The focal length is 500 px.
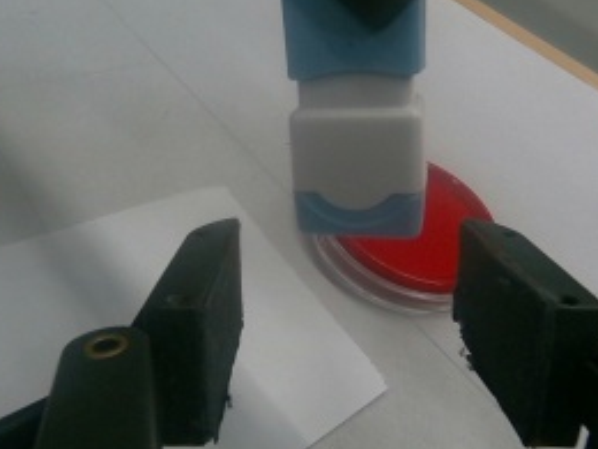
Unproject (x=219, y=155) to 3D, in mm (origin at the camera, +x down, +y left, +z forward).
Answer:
(-30, 35, 220)

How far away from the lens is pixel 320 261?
7.57 inches

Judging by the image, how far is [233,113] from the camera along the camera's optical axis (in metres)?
0.243

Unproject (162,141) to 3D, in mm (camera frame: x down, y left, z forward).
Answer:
(-36, 59, 217)

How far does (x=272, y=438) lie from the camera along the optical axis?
0.467 feet

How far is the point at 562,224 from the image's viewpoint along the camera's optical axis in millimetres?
247

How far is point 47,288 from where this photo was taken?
15.7 cm

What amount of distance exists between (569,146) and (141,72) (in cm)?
25.2

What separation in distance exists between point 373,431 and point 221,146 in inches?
5.33

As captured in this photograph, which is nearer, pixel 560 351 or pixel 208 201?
pixel 560 351

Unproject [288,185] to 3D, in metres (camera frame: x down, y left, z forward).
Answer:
(-0.017, 0.004, 0.218)

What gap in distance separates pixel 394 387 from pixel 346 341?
0.071 feet

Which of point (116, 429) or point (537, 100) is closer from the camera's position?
point (116, 429)

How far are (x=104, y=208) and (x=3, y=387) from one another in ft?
0.235

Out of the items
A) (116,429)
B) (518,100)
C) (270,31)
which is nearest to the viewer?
(116,429)

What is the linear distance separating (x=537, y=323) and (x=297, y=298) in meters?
0.111

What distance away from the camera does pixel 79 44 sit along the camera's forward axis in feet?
0.820

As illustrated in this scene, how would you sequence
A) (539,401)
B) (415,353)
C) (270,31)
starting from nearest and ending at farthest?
(539,401) < (415,353) < (270,31)

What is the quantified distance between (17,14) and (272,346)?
218 mm

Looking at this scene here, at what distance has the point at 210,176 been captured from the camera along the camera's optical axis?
0.210 metres

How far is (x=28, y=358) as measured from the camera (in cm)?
14.1

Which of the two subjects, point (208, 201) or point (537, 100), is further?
point (537, 100)

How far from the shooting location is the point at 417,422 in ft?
0.513
